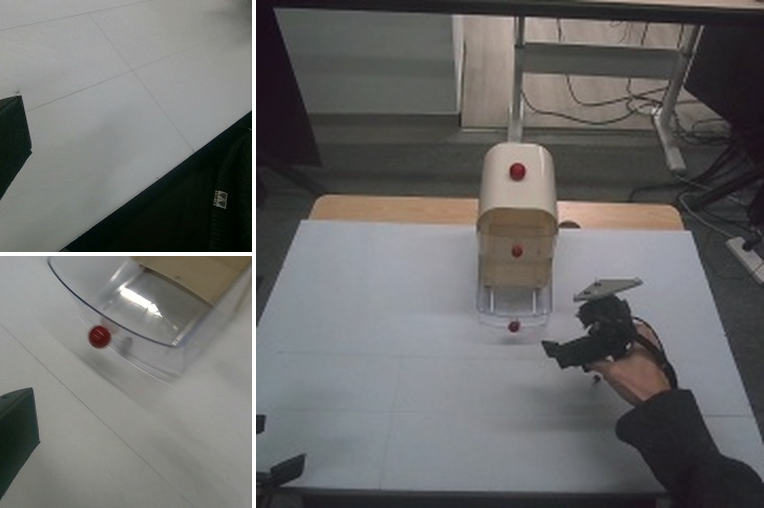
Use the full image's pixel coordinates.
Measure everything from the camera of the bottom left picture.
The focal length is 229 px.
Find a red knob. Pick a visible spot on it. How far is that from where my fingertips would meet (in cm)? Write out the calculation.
Where the fingertips would meet: pixel (146, 399), depth ≈ 11.2 cm
Red knob: pixel (99, 336), depth ≈ 16.3 cm
Ahead = object depth − fingertip depth = 16.3 − 11.2 = 5.1 cm
Right of the fingertips ≈ -3.0 cm
Down from the fingertips ≈ -4.1 cm
Total distance = √(ahead² + right² + down²) = √(5.1² + (-3.0)² + (-4.1)²) = 7.2 cm
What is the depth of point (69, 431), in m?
0.172
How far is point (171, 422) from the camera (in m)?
0.170
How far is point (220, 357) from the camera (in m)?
0.191
